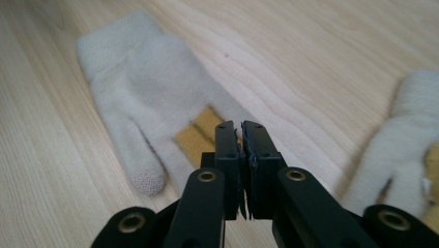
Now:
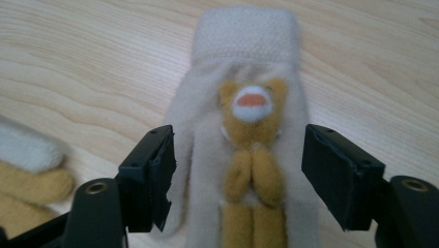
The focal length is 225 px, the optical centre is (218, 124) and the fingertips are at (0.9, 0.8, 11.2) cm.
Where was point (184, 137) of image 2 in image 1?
[386, 172]
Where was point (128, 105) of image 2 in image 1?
[323, 119]
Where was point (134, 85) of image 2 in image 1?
[329, 103]
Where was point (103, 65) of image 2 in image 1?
[305, 76]
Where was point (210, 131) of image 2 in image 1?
[412, 178]
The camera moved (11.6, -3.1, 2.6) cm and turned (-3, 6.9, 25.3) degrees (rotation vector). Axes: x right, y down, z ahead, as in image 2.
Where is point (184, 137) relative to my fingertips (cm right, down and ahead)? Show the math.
Match in image 1: (386, 172)
Lens distortion: small
Corrected for the turn = (386, 172) rotated by (3, -6.9, -25.3) degrees = (349, 92)
Parallax in x = 349 - 184 = 165 px
Pixels from centre = 349 - 218 = 131 px
Depth = (focal length * move right - pixels from centre * move ahead) / parallax = (225 * 11.6 - 131 * 2.6) / 165 = (2610 - 340.6) / 165 = 2269.4 / 165 = 13.8 cm
Right of the camera = (x - centre x) * depth / focal length = (184 - 218) * 13.8 / 225 = -2.1 cm
Down from the camera = (y - centre y) * depth / focal length = (137 - 124) * 13.8 / 225 = 0.8 cm
Offset = (right, down, depth) - fingertips = (-2.1, 0.8, 13.8) - (0.9, 0.8, 11.2) = (-3.0, 0.0, 2.6) cm
Would the fingertips close on that exact spot? no
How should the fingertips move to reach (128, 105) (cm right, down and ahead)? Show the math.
Match in image 1: (323, 119)
Lens distortion: small
Corrected for the turn = (323, 119) rotated by (3, -6.9, -25.3) degrees = (279, 71)
Parallax in x = 279 - 128 = 151 px
Pixels from centre = 279 - 218 = 61 px
Depth = (focal length * move right - pixels from centre * move ahead) / parallax = (225 * 11.6 - 61 * 2.6) / 151 = (2610 - 158.6) / 151 = 2451.4 / 151 = 16.2 cm
Right of the camera = (x - centre x) * depth / focal length = (128 - 218) * 16.2 / 225 = -6.5 cm
Down from the camera = (y - centre y) * depth / focal length = (105 - 124) * 16.2 / 225 = -1.4 cm
Offset = (right, down, depth) - fingertips = (-6.5, -1.4, 16.2) - (0.9, 0.8, 11.2) = (-7.4, -2.2, 5.0) cm
Would the fingertips close on that exact spot? no
